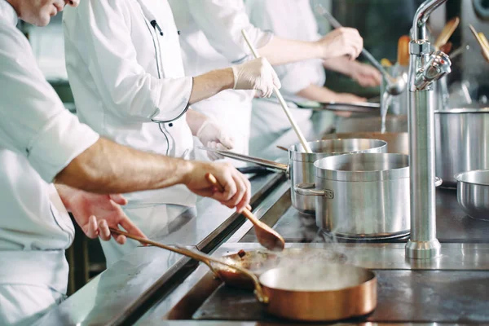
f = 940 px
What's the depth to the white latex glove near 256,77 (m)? 2.429
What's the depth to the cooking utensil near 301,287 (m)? 1.498
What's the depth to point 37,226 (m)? 1.824
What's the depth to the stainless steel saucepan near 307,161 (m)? 2.033
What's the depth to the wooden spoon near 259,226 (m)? 1.705
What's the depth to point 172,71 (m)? 2.548
